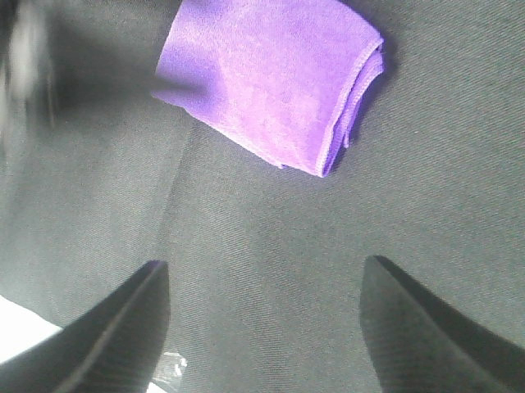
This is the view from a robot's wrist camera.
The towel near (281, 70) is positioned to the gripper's right.
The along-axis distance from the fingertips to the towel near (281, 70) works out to 0.22m.
